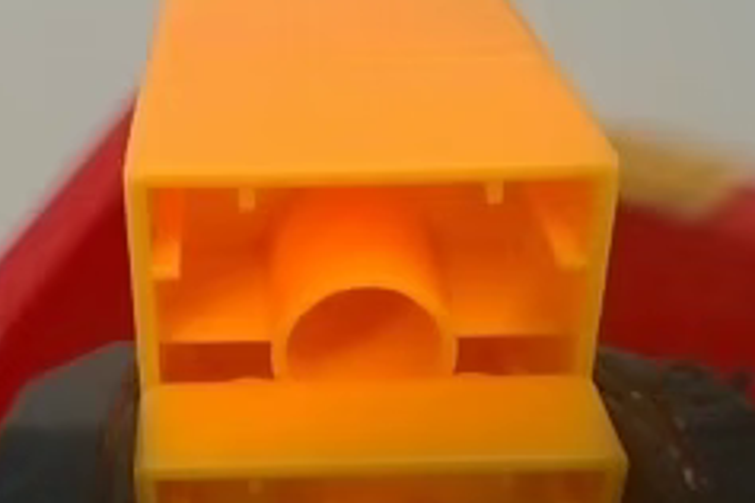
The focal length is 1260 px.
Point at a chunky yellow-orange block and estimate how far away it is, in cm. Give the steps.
Position in the image: (371, 183)
Endpoints: (142, 361), (591, 347)
Apparent span = √((591 − 142)² + (361 − 347)²) = 449 px
True span ≈ 3.0 cm
Depth = focal length × true span ÷ apparent span = 1260 × 3.0 ÷ 449 = 8.4 cm
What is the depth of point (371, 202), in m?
0.09
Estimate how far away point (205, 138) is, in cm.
8.7
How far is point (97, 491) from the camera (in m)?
0.07
